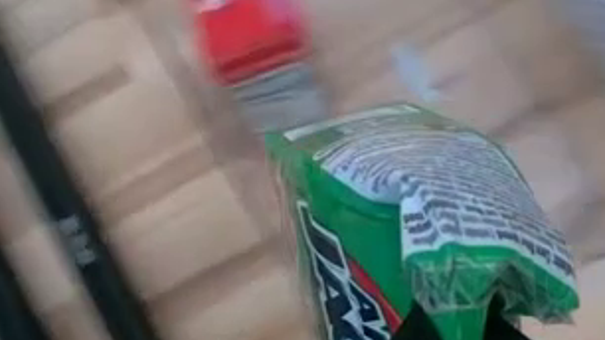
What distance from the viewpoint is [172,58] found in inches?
15.34

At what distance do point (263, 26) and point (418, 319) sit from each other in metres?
0.170

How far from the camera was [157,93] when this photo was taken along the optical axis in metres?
0.387

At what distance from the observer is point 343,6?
14.93 inches

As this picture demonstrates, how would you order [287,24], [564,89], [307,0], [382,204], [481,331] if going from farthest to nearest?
[307,0]
[564,89]
[287,24]
[382,204]
[481,331]

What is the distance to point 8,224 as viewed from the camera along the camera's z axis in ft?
1.245

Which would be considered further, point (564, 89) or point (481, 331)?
point (564, 89)

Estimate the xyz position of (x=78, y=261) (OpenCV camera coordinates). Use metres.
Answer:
(-0.119, 0.050, 0.361)

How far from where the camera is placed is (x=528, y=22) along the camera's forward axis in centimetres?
36.1

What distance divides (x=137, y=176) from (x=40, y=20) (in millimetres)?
111

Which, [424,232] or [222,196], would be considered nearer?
[424,232]

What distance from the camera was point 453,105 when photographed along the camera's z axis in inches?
14.11

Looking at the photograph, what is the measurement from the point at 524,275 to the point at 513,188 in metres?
0.023

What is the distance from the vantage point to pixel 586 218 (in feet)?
1.098

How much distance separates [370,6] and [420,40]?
3.5 cm

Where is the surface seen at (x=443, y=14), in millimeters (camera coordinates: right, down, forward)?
(82, -89, 369)

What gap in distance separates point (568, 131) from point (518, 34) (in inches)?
2.47

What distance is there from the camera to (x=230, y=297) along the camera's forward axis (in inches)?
14.14

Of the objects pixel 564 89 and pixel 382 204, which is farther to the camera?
pixel 564 89

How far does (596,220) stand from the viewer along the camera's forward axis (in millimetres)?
334

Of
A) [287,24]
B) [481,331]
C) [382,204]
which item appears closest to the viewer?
[481,331]

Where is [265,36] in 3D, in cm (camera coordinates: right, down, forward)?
(-1.2, -4.8, 24.5)

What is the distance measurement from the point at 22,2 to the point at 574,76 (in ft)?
1.060
